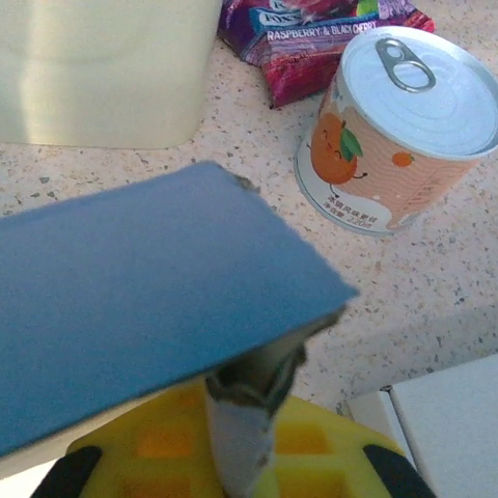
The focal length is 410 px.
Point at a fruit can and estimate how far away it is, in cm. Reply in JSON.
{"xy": [414, 111], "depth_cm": 16.1}
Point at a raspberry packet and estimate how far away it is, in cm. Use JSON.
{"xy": [297, 38], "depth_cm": 22.3}
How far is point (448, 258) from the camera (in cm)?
20.7
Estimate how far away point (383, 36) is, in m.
0.18
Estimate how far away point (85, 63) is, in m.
0.16
